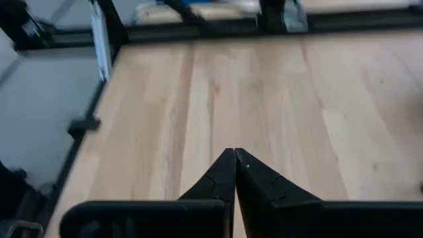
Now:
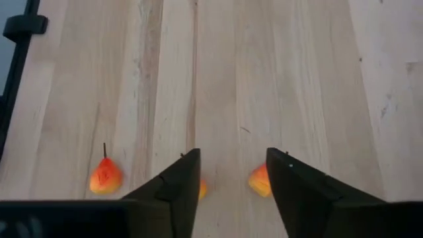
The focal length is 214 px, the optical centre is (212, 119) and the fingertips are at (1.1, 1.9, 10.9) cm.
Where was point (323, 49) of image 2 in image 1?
[308, 150]
